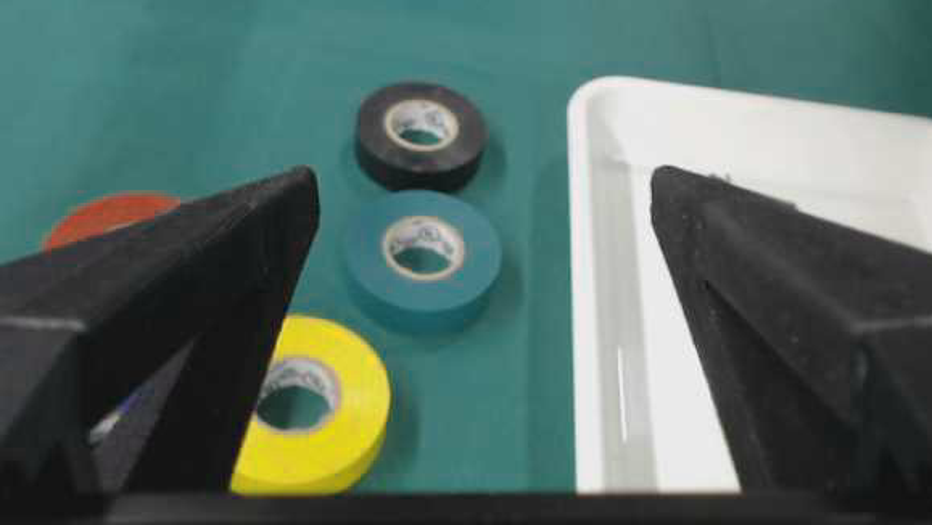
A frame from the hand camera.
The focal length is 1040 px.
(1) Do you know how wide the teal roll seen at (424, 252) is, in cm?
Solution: ~6.6 cm.
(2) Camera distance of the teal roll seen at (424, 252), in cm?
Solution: ~48.2 cm.
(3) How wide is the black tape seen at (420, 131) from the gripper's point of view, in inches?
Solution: ~2.4 in.
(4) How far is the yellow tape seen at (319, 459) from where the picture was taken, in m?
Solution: ~0.381 m.
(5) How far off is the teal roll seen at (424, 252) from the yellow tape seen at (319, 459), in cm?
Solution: ~12.4 cm.
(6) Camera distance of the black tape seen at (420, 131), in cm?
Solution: ~52.5 cm.
